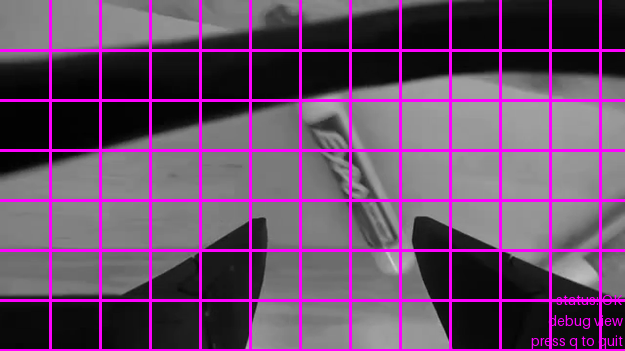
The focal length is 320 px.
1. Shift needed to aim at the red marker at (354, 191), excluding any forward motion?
0.007 metres right and 0.003 metres up
